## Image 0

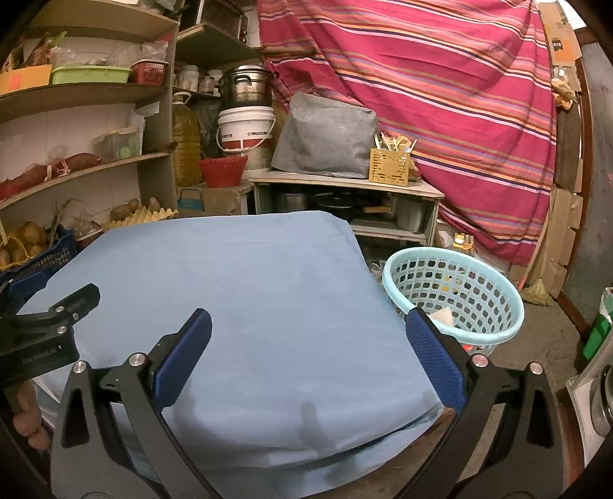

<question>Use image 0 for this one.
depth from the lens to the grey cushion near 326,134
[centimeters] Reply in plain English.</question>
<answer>In camera coordinates, the grey cushion near 326,134 has a depth of 87.7 cm.</answer>
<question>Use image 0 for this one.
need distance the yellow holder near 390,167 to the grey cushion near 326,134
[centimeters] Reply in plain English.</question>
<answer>The distance of the yellow holder near 390,167 from the grey cushion near 326,134 is about 28.8 cm.</answer>
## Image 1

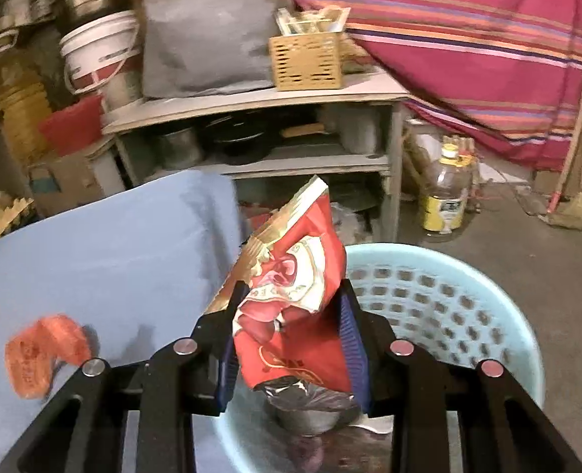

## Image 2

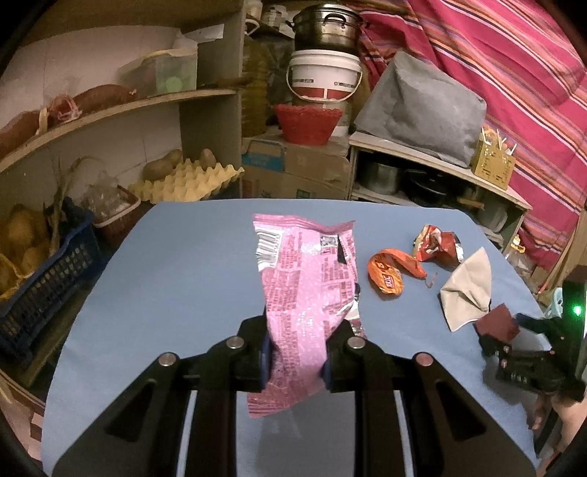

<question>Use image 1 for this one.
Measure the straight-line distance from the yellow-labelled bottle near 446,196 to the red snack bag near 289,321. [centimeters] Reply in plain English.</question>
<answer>The real-world distance between the yellow-labelled bottle near 446,196 and the red snack bag near 289,321 is approximately 94.9 cm.</answer>
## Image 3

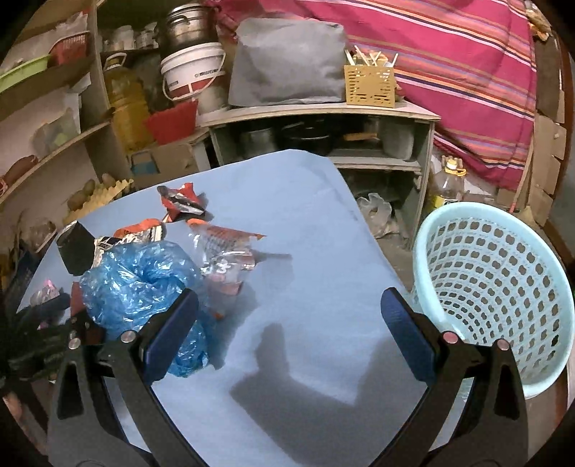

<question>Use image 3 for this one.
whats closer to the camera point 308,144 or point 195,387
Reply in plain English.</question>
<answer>Checking point 308,144 against point 195,387, the one with less depth is point 195,387.</answer>
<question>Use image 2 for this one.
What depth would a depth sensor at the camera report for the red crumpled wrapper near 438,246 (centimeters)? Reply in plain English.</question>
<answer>The photo places the red crumpled wrapper near 438,246 at a depth of 26.9 cm.</answer>
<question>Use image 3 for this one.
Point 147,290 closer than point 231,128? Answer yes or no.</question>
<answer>yes</answer>
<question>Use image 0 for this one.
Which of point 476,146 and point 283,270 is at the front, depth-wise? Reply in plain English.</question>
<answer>Comparing point 476,146 and point 283,270, the smaller distance from the camera belongs to point 283,270.</answer>
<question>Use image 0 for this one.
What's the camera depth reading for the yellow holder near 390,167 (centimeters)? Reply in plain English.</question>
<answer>The depth of the yellow holder near 390,167 is 80.5 cm.</answer>
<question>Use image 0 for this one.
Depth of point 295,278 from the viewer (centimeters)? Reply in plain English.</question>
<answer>Looking through the camera, point 295,278 is about 36.0 cm away.</answer>
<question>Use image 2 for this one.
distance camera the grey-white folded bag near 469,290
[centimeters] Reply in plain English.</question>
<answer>The grey-white folded bag near 469,290 appears at a camera distance of 22.2 cm.</answer>
